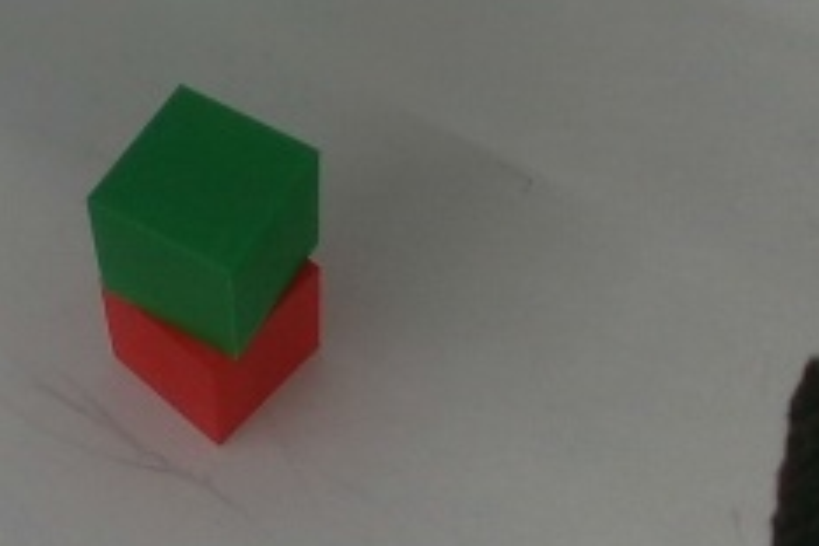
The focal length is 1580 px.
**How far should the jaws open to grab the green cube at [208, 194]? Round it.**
6 cm

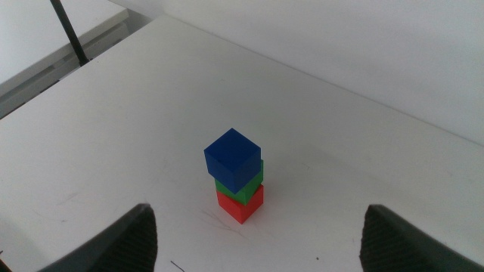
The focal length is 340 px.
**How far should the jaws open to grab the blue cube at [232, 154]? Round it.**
7 cm

